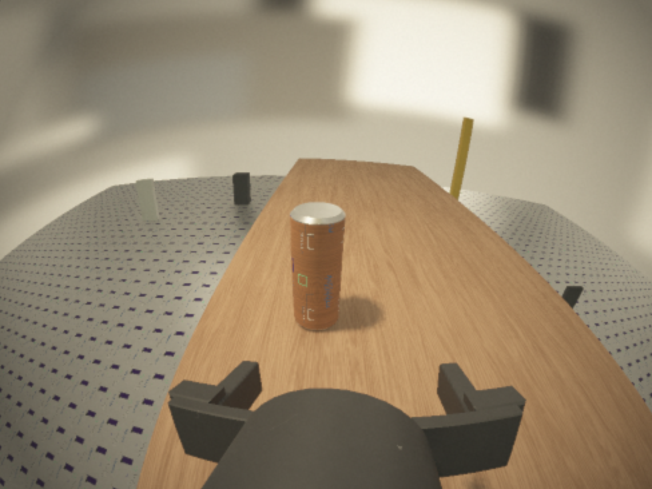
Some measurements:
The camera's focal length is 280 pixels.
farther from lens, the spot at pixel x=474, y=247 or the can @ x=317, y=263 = The spot at pixel x=474, y=247
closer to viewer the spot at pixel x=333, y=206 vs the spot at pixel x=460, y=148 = The spot at pixel x=333, y=206
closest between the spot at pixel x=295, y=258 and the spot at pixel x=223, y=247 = The spot at pixel x=295, y=258
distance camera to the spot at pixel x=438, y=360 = 26.3 cm
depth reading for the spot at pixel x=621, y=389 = 17.2 cm
